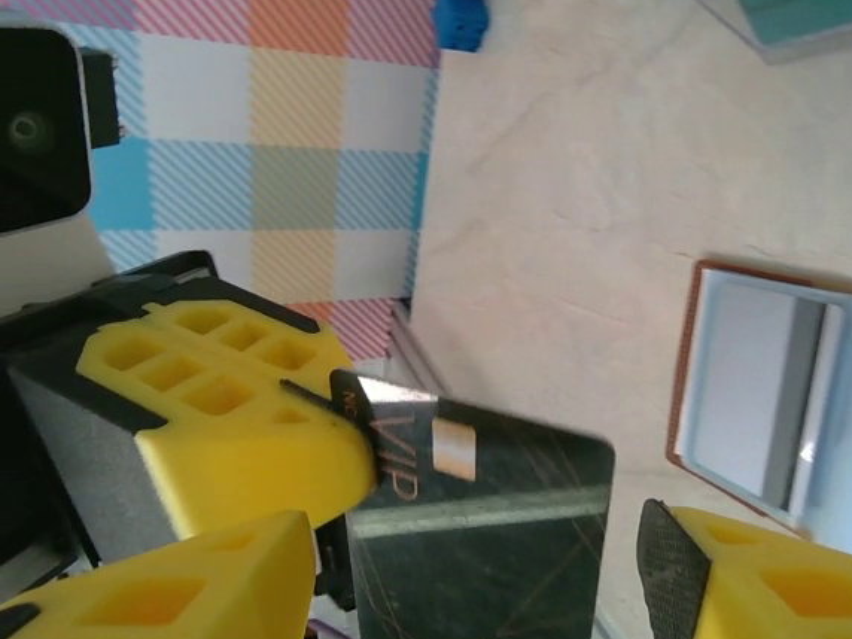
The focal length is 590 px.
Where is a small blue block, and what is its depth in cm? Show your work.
Location: (465, 3)
Opposite edges: (436, 3), (486, 5)
Size in the image = √((486 - 436)² + (5 - 3)²) = 50 px
Real size ≈ 3.9 cm
Depth = focal length · real size / size in the image = 590 · 3.9 / 50 = 46.0 cm
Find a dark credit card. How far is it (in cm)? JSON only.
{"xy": [492, 556], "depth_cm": 10.9}
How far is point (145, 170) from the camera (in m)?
0.53
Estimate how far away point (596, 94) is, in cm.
33.9
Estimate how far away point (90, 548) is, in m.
0.14
